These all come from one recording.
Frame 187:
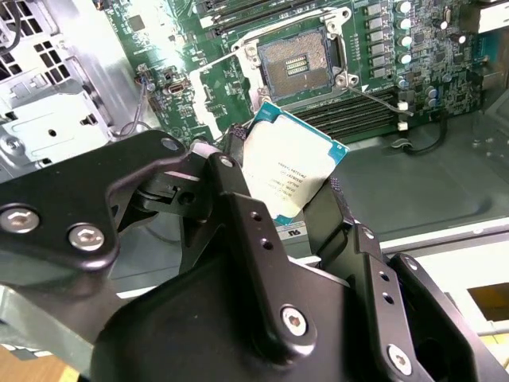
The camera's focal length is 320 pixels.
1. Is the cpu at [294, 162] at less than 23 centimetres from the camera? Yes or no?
Yes
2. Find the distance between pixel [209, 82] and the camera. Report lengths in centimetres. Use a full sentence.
From the viewpoint of this photo, pixel [209, 82] is 29.1 centimetres away.
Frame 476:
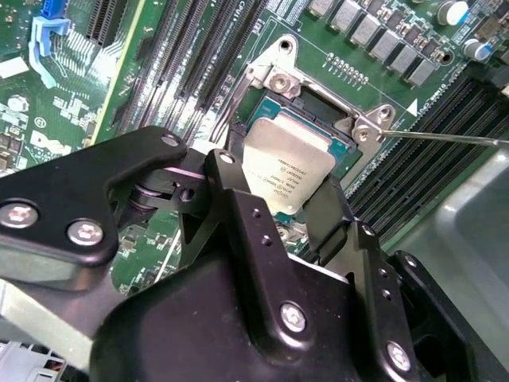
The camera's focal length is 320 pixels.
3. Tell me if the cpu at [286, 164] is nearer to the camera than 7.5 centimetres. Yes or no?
No
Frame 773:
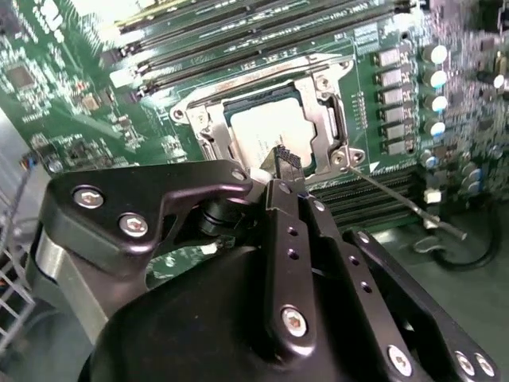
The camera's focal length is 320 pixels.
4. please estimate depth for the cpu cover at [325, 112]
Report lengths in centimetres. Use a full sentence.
Seen from the camera, the cpu cover at [325, 112] lies at a depth of 17.1 centimetres.
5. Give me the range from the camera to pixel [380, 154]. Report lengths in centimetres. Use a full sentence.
From where the picture was taken, pixel [380, 154] is about 19.1 centimetres away.
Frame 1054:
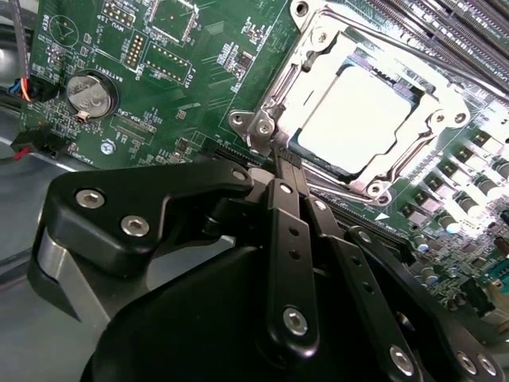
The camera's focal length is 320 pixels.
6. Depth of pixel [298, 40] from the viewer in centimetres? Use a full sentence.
The camera is separated from pixel [298, 40] by 13.2 centimetres.
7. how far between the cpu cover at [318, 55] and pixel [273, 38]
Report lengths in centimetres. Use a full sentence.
The straight-line distance between the cpu cover at [318, 55] and pixel [273, 38] is 2.1 centimetres.
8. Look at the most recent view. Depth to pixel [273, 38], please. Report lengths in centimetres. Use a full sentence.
Judging by eye, pixel [273, 38] is 13.6 centimetres from the camera.
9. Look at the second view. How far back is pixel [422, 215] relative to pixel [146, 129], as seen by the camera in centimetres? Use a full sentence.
Relative to pixel [146, 129], pixel [422, 215] is further back by 6.9 centimetres.
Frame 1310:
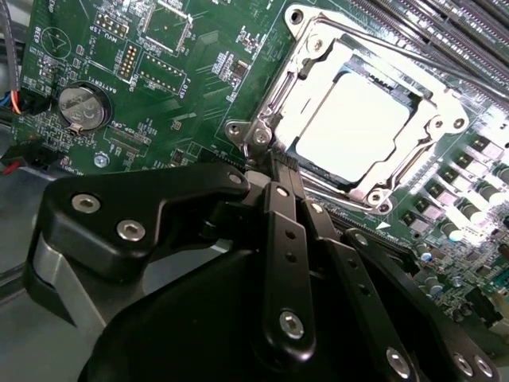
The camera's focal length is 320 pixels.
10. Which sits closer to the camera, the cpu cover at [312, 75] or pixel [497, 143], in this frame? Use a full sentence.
Depth-wise, of the cpu cover at [312, 75] and pixel [497, 143], the nearer is the cpu cover at [312, 75].
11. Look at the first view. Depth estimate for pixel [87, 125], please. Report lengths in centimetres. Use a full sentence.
The distance from the camera to pixel [87, 125] comes out to 23.1 centimetres.
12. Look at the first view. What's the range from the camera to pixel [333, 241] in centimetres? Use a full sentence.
From where the picture was taken, pixel [333, 241] is about 12.9 centimetres away.
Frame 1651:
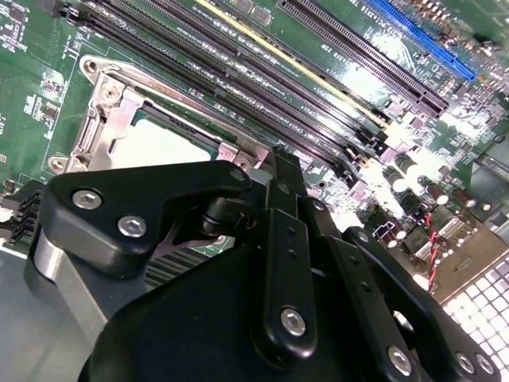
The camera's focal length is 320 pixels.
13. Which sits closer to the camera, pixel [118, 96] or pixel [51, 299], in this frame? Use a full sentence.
Of pixel [118, 96] and pixel [51, 299], the lower depth value goes to pixel [51, 299].
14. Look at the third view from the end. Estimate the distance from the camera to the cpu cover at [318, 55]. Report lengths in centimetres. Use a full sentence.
Along the camera's viewing axis, the cpu cover at [318, 55] is 13.4 centimetres out.
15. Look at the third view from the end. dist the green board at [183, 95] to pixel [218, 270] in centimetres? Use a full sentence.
The straight-line distance between the green board at [183, 95] and pixel [218, 270] is 9.9 centimetres.
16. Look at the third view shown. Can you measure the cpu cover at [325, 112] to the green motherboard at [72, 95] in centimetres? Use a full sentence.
The actual distance between the cpu cover at [325, 112] and the green motherboard at [72, 95] is close to 14.0 centimetres.
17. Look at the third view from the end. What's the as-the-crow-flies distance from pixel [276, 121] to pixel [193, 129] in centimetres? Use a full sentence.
Pixel [276, 121] and pixel [193, 129] are 4.2 centimetres apart.
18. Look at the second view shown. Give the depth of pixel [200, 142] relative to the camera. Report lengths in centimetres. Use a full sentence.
Relative to the camera, pixel [200, 142] sits at a depth of 15.3 centimetres.
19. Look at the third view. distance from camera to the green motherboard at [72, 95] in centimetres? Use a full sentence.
Relative to the camera, the green motherboard at [72, 95] sits at a depth of 17.3 centimetres.
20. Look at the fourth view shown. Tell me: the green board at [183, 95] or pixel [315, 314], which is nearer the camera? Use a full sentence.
From the camera's viewpoint, the closer of the green board at [183, 95] and pixel [315, 314] is pixel [315, 314].
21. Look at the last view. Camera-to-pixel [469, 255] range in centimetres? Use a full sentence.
Pixel [469, 255] is at a depth of 16.7 centimetres.
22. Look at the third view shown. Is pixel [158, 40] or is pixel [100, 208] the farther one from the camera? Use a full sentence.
As for pixel [158, 40] and pixel [100, 208], the farther away is pixel [158, 40].
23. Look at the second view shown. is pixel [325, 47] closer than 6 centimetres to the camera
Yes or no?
No
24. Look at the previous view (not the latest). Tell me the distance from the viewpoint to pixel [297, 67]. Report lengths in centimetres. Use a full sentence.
The estimated depth of pixel [297, 67] from the camera is 13.5 centimetres.
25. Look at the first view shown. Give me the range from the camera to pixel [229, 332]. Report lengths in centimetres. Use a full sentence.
The distance between the lens and pixel [229, 332] is 6.3 centimetres.
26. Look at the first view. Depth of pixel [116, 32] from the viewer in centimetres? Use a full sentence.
The distance from the camera to pixel [116, 32] is 26.8 centimetres.
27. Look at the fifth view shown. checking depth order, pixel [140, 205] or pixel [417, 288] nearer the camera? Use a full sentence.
Comparing pixel [140, 205] with pixel [417, 288], the nearer to the camera is pixel [140, 205].
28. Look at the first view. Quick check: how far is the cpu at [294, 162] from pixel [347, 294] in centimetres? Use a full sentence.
Between the cpu at [294, 162] and pixel [347, 294], the distance is 7.0 centimetres.
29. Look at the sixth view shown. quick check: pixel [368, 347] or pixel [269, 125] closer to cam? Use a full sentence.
Looking at pixel [368, 347] and pixel [269, 125], the camera sits closer to pixel [368, 347].
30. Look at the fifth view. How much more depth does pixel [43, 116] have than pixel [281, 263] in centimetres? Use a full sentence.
With pixel [281, 263] set to zero depth, pixel [43, 116] sits at 6.7 centimetres.
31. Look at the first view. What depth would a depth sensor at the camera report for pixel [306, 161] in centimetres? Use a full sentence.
The z-distance from the camera to pixel [306, 161] is 14.6 centimetres.
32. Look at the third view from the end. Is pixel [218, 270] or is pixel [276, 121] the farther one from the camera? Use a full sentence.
Seen from the camera, of pixel [218, 270] and pixel [276, 121] the further one is pixel [276, 121].
